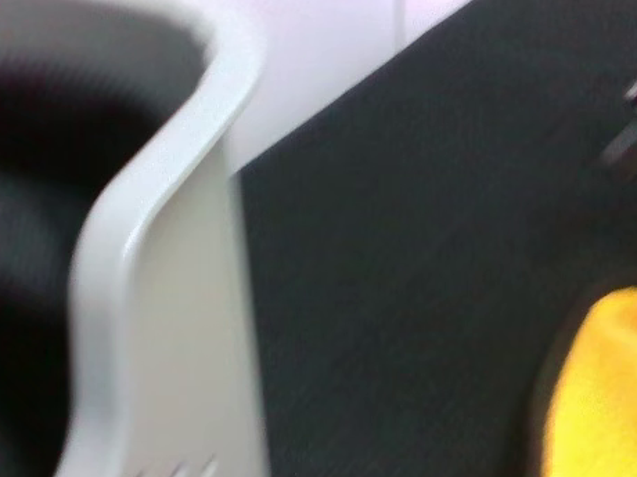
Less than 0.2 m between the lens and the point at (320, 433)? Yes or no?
no

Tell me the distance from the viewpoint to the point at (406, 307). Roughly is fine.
0.37 m

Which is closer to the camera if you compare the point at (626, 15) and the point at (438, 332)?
the point at (438, 332)

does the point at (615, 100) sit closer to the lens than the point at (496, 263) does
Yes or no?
no

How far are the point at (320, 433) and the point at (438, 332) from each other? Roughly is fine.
0.07 m

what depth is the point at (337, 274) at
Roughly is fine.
0.39 m

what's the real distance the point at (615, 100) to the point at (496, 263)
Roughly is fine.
0.17 m

